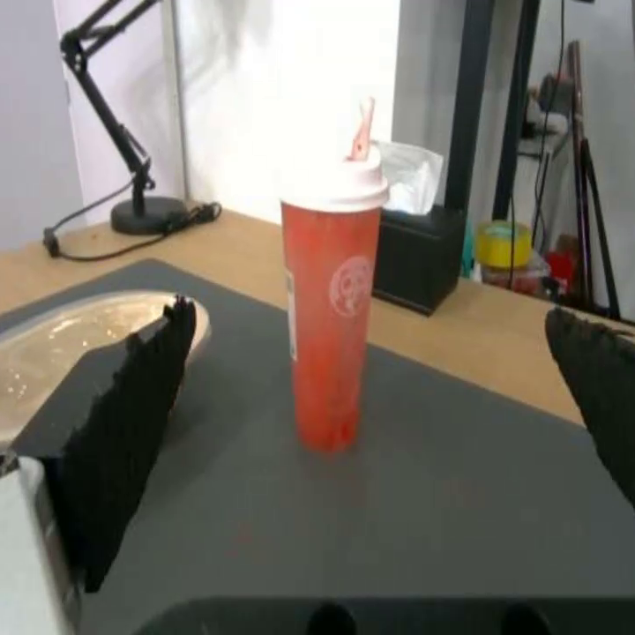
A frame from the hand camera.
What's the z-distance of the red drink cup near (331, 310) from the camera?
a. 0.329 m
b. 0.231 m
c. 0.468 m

a.

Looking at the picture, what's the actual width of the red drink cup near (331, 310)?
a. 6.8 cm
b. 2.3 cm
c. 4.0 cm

a.

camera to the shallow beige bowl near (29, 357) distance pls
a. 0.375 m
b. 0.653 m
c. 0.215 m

a.

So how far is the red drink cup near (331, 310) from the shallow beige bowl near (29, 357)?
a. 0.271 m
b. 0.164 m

a.

